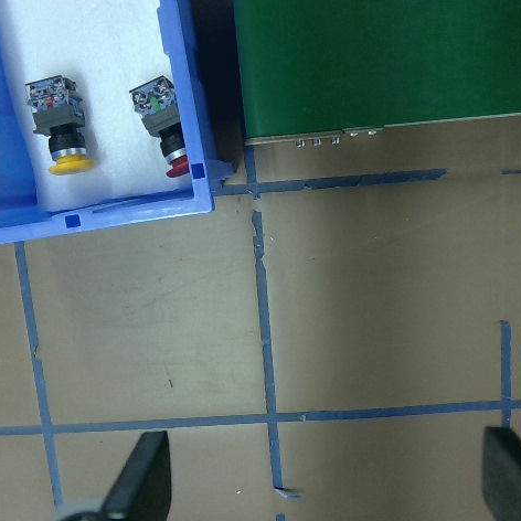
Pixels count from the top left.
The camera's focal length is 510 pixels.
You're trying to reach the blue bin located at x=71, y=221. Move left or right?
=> left
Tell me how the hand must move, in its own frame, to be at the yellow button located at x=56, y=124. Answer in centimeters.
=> left: 20.6, up: 13.9, forward: 29.0
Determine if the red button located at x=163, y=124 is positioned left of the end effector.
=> yes
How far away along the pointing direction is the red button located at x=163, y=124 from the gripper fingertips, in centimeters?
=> 28.5
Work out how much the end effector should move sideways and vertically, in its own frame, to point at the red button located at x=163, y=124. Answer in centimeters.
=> left: 11.4, up: 13.8
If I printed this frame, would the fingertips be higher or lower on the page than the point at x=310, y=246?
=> lower
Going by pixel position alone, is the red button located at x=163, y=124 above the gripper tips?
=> yes
